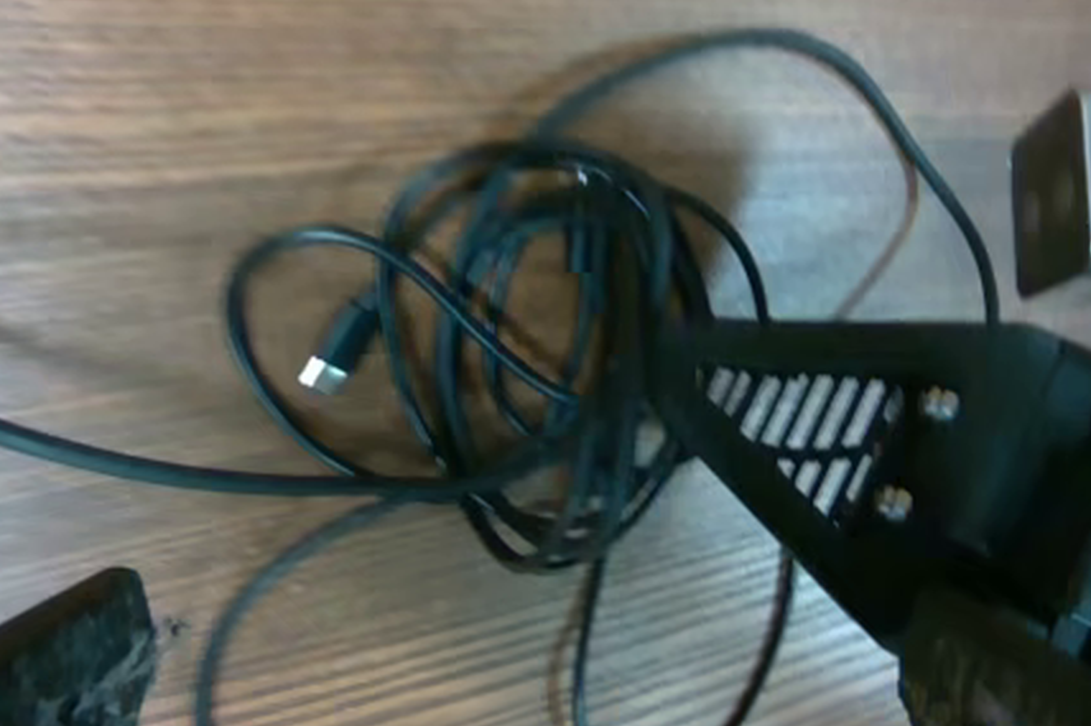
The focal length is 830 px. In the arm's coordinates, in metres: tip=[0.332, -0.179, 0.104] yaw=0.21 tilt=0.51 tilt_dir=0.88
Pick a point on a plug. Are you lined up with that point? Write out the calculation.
Plug: pixel (353, 327)
Going straight down, the gripper lands at: (339, 396)
Error right in the picture ≈ 0.004 m
Error up in the picture ≈ 0.017 m
Picture right, in the arm's axes = (cos(yaw), sin(yaw)) = (cos(0.21), sin(0.21)) = (0.978, 0.208)
Picture up, in the arm's axes = (-sin(yaw), cos(yaw)) = (-0.208, 0.978)
Move = error right × picture right + error up × picture up = 0.004 × (0.978, 0.208) + 0.017 × (-0.208, 0.978) = (0.000, 0.017) m
Goal = tip + move = (0.332, -0.179) + (0.000, 0.017) = (0.332, -0.162) m
Distance to move = √(0.000² + 0.017²) = 0.017 m
Lined up (within 0.02 m)? 0.017 < 0.02, so yes
